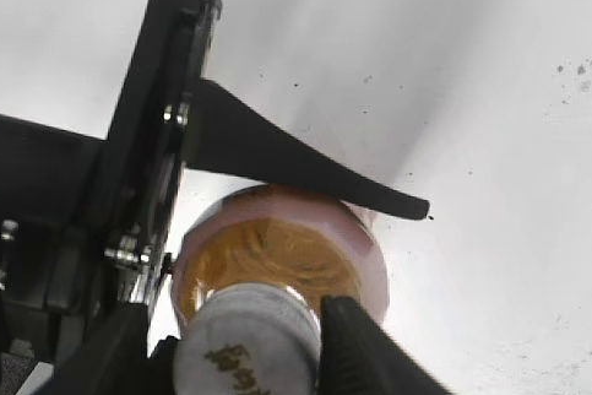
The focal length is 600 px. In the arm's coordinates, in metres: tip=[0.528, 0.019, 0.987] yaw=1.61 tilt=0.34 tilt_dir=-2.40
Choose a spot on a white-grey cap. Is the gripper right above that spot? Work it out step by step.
White-grey cap: pixel (246, 352)
Where the gripper would land: (234, 345)
Gap right in the picture ≈ 0.003 m
Gap up in the picture ≈ 0.001 m
Picture right, in the arm's axes = (cos(yaw), sin(yaw)) = (cos(1.61), sin(1.61)) = (-0.039, 0.999)
Picture up, in the arm's axes = (-sin(yaw), cos(yaw)) = (-0.999, -0.039)
Move = gap right × picture right + gap up × picture up = 0.003 × (-0.039, 0.999) + 0.001 × (-0.999, -0.039) = (-0.001, 0.003) m
Goal = tip + move = (0.528, 0.019) + (-0.001, 0.003) = (0.527, 0.022) m
Distance to move = √((-0.001)² + 0.003²) = 0.003 m
Lined up (within 0.02 m)? 0.003 < 0.02, so yes
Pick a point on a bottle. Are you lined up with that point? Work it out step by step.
Bottle: pixel (275, 248)
Where the gripper would land: (234, 345)
Gap right in the picture ≈ 0.003 m
Gap up in the picture ≈ 0.013 m
Picture right, in the arm's axes = (cos(yaw), sin(yaw)) = (cos(1.61), sin(1.61)) = (-0.039, 0.999)
Picture up, in the arm's axes = (-sin(yaw), cos(yaw)) = (-0.999, -0.039)
Move = gap right × picture right + gap up × picture up = 0.003 × (-0.039, 0.999) + 0.013 × (-0.999, -0.039) = (-0.013, 0.002) m
Goal = tip + move = (0.528, 0.019) + (-0.013, 0.002) = (0.515, 0.021) m
Distance to move = √((-0.013)² + 0.002²) = 0.013 m
Lined up (within 0.02 m)? 0.013 < 0.02, so yes
